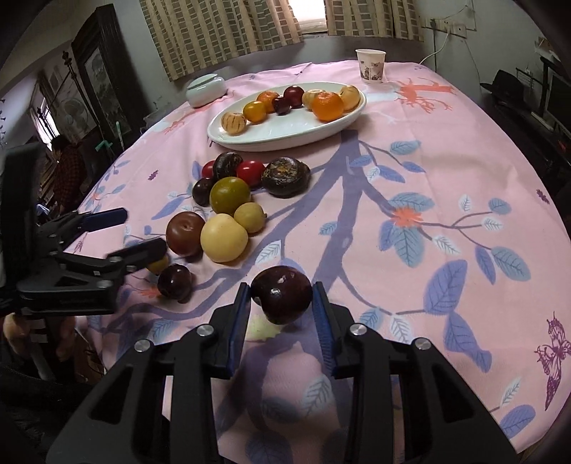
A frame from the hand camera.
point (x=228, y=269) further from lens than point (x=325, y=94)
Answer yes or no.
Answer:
No.
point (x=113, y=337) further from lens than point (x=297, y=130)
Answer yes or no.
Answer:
No.
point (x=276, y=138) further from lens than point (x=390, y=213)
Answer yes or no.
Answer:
Yes.
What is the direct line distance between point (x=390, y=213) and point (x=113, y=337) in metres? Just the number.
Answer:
0.263
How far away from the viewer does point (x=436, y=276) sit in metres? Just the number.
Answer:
0.122
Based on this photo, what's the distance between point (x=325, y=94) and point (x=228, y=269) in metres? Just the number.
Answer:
0.265
